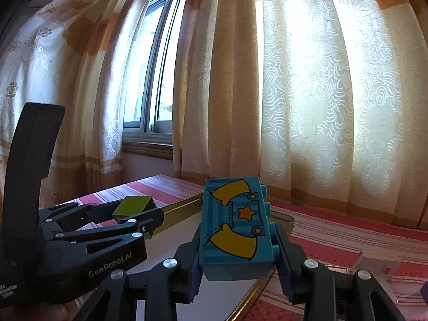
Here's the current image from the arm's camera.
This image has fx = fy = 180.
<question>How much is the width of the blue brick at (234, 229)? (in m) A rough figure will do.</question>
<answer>~0.04 m</answer>
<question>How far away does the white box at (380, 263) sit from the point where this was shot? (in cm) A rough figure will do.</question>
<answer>~19 cm</answer>
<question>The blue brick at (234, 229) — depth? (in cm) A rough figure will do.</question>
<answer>~10 cm</answer>
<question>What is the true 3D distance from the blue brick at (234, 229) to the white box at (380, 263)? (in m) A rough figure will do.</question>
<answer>~0.26 m</answer>
